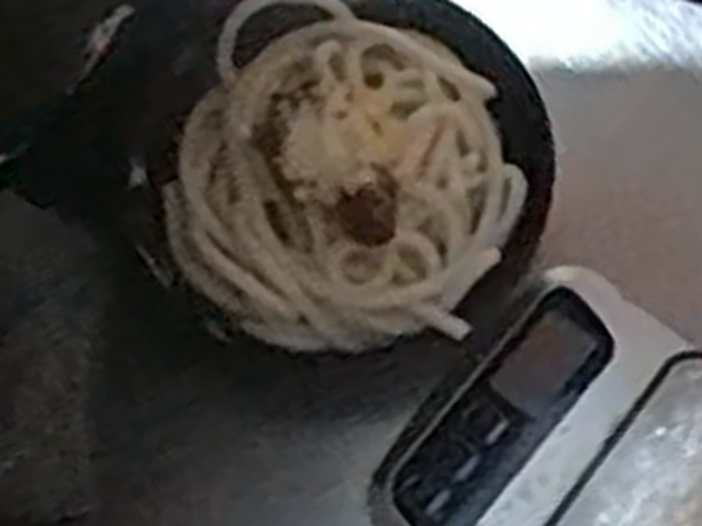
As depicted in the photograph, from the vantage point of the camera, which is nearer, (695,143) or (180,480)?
(180,480)

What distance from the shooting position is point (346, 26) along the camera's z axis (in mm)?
600

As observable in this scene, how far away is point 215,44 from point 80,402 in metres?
0.161

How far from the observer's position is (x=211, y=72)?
0.604m

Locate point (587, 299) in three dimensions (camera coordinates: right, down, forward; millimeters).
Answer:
(98, 15, 588)

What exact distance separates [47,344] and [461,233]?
7.10 inches

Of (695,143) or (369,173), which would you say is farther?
(695,143)

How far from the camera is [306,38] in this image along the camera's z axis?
1.968ft

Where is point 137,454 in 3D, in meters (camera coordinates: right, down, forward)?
(-0.089, 0.080, 0.589)

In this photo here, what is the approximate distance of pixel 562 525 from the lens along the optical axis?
21.19 inches

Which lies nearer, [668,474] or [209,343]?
[668,474]

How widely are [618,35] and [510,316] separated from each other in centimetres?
14.6

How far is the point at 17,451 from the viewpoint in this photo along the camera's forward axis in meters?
0.579

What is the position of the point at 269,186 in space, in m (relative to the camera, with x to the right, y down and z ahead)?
(-0.033, -0.031, 0.574)

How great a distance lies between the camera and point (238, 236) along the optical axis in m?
0.564

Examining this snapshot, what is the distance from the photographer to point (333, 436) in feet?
1.962

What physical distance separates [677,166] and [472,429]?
0.559 feet

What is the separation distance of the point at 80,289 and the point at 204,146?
83mm

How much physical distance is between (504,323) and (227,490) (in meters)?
0.137

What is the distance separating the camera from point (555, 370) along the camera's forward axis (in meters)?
0.578

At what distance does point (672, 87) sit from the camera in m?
0.650
